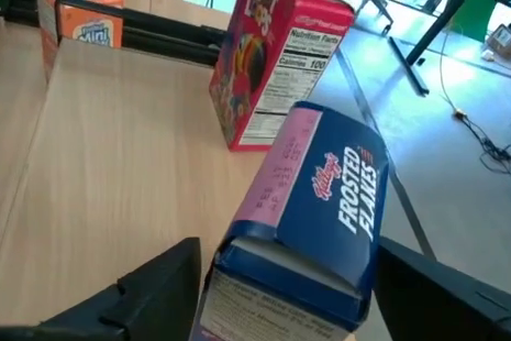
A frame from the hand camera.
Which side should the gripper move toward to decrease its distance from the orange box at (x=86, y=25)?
left
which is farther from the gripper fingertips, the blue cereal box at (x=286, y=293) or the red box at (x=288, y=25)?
the red box
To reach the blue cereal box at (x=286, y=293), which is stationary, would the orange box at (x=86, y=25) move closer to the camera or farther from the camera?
closer
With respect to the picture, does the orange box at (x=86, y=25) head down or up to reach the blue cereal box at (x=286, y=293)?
down
